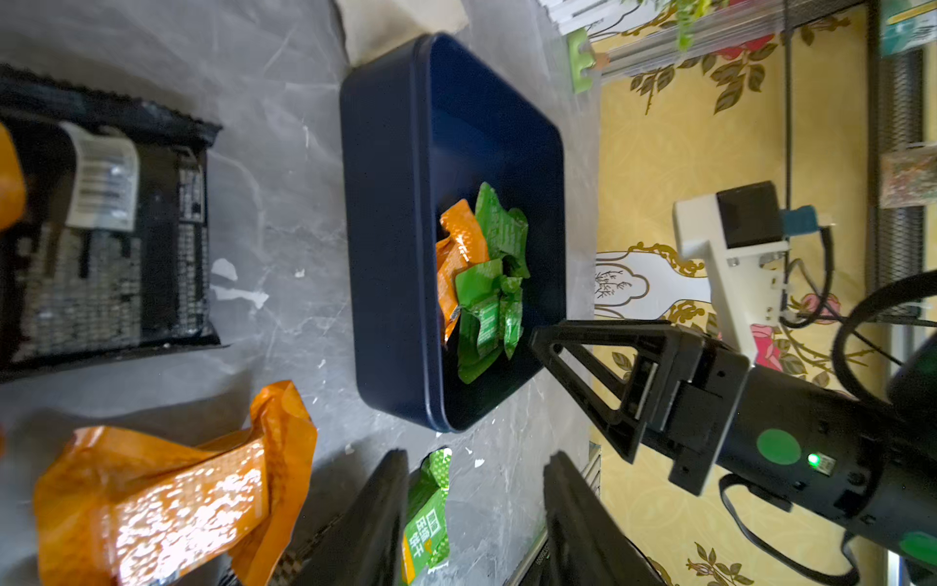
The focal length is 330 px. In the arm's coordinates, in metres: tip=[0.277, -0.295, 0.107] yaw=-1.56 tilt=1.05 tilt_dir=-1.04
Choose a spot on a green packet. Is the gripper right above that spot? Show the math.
Green packet: pixel (428, 512)
Where the gripper would land: (285, 398)
Error right in the picture: about 0.080 m
Error up in the picture: about -0.089 m
Picture right, in the arm's axes = (cos(yaw), sin(yaw)) = (cos(-1.56), sin(-1.56)) = (0.011, -1.000)
Picture up, in the arm's axes = (-sin(yaw), cos(yaw)) = (1.000, 0.011)
Move = error right * picture right + error up * picture up = 0.080 * (0.011, -1.000) + (-0.089) * (1.000, 0.011) = (-0.088, -0.081) m
Target = tip + move = (0.277, -0.295) + (-0.088, -0.081) = (0.189, -0.376) m
Distance to move = sqrt((-0.088)^2 + (-0.081)^2) = 0.120 m
Lined up (within 0.02 m)? 0.120 >= 0.02, so no
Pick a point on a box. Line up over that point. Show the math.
Box: pixel (386, 202)
Where the gripper would land: (285, 398)
Error right in the picture: about 0.033 m
Error up in the picture: about 0.087 m
Picture right, in the arm's axes = (cos(yaw), sin(yaw)) = (cos(-1.56), sin(-1.56)) = (0.011, -1.000)
Picture up, in the arm's axes = (-sin(yaw), cos(yaw)) = (1.000, 0.011)
Move = error right * picture right + error up * picture up = 0.033 * (0.011, -1.000) + 0.087 * (1.000, 0.011) = (0.087, -0.032) m
Target = tip + move = (0.277, -0.295) + (0.087, -0.032) = (0.364, -0.327) m
Distance to move = sqrt(0.087^2 + (-0.032)^2) = 0.093 m
Lined up to begin with (within 0.02 m)? 0.093 >= 0.02, so no
